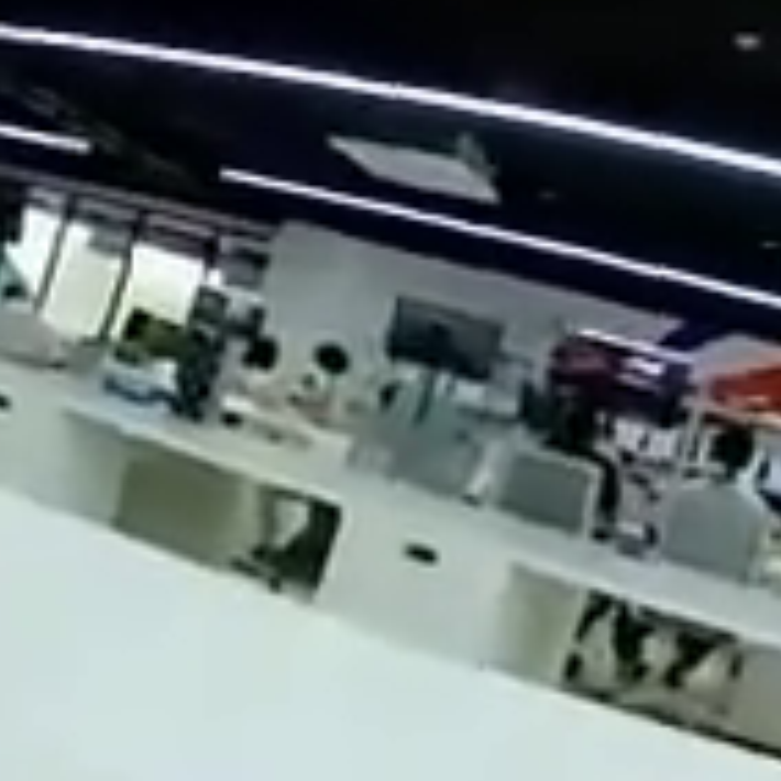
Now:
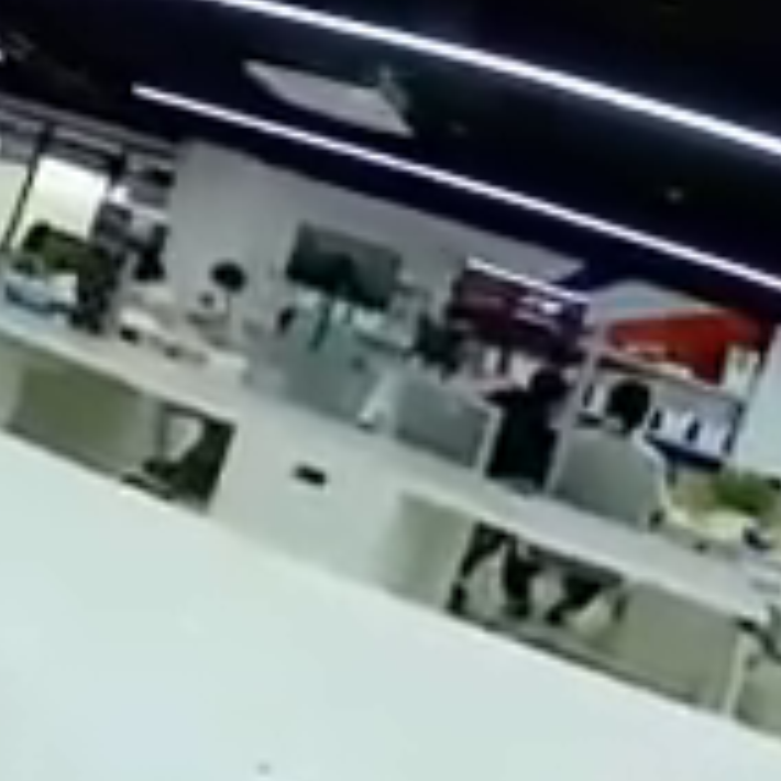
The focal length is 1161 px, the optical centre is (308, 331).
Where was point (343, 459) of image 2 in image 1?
[451, 534]
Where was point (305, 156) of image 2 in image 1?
[397, 230]
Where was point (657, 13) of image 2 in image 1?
[737, 64]
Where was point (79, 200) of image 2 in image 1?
[175, 286]
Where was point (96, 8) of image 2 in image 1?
[181, 93]
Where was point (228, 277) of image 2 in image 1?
[329, 358]
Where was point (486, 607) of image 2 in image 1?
[599, 676]
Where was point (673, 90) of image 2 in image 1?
[758, 140]
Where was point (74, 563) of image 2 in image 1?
[180, 660]
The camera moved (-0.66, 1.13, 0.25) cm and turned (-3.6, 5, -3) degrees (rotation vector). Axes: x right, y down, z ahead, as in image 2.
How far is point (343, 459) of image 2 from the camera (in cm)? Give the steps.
In image 1: (451, 534)
Lens distortion: small
Corrected for the turn = (451, 534) rotated by (3.6, -5, 3) degrees = (339, 463)
Parallax in x = 339 - 343 = -4 px, too small to triangulate
Estimated depth ~ 240.8 cm
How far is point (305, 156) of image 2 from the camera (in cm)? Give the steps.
In image 1: (397, 230)
Lens distortion: small
Corrected for the turn = (397, 230) rotated by (3.6, -5, 3) degrees = (303, 159)
Parallax in y = 159 - 156 = 3 px, too small to triangulate
Estimated depth ~ 435.5 cm
